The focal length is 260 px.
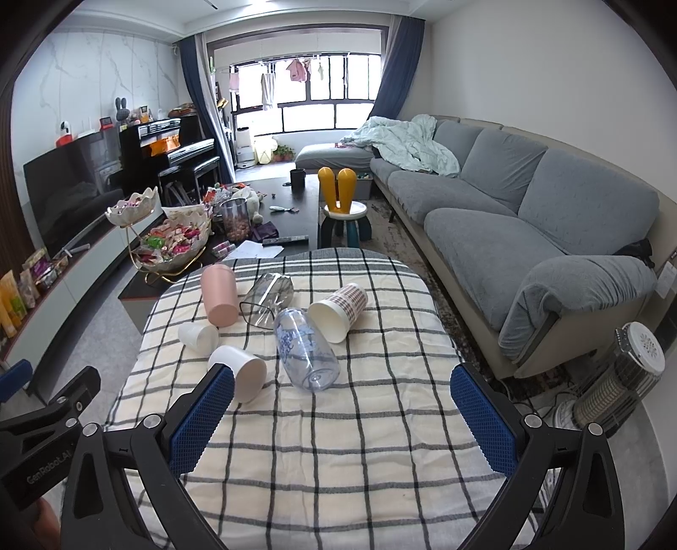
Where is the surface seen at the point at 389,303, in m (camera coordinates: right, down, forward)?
(0.090, 0.024, 0.486)

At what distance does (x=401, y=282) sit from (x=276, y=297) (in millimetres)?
259

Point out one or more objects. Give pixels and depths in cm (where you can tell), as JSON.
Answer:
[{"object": "lettered cup", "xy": [306, 349], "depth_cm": 32.2}, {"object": "small heater", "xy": [622, 376]}, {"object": "grey sofa", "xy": [529, 237], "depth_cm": 92.8}, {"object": "white cup", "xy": [239, 372], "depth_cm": 29.8}]

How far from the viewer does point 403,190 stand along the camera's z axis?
1.437 m

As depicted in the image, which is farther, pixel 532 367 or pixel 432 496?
pixel 532 367

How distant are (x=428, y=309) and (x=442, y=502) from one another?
34.1 cm

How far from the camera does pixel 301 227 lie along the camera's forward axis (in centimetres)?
95.9

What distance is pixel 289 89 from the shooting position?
345.8 centimetres

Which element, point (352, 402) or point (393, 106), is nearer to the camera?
point (352, 402)

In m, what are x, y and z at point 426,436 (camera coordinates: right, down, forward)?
(0.109, 0.187, 0.286)

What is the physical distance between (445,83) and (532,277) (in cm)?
298.5

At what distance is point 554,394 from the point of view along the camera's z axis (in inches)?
29.11

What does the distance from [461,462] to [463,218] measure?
992mm

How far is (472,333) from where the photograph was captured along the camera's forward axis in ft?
2.746

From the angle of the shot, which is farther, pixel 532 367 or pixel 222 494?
pixel 532 367

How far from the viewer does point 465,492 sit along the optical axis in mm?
217

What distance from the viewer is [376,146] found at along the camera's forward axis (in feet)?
7.030

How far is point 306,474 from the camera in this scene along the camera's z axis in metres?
0.250
